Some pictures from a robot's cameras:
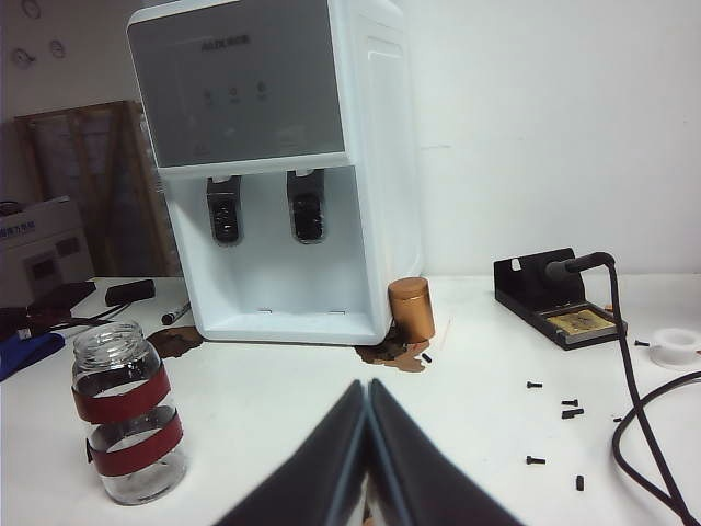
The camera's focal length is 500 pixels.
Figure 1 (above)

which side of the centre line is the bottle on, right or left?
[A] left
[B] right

A

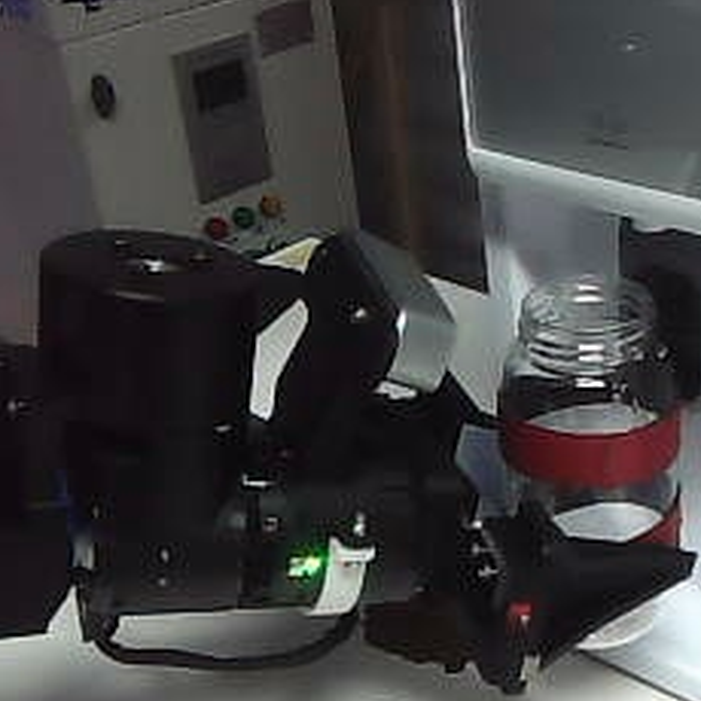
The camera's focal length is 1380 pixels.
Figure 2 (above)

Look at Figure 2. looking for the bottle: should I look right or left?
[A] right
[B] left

A

